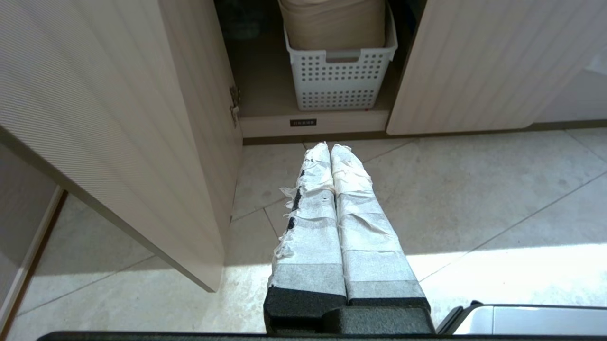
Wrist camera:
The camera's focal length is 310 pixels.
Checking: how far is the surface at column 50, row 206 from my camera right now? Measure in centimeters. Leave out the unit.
78.3
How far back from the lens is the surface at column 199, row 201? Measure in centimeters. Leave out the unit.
51.9
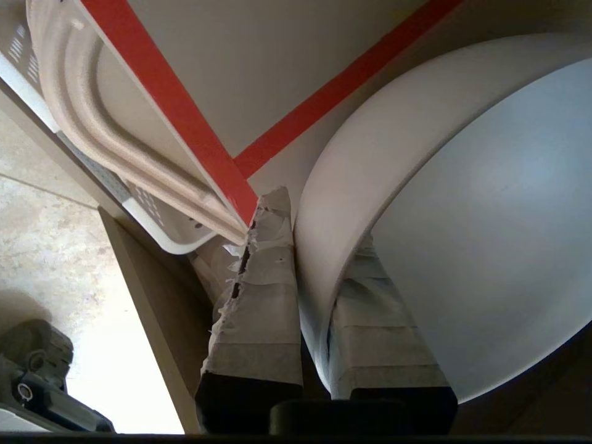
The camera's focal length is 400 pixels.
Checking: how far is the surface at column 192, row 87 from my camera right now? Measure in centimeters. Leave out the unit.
11.6
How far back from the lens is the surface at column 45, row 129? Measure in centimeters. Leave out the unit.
42.8
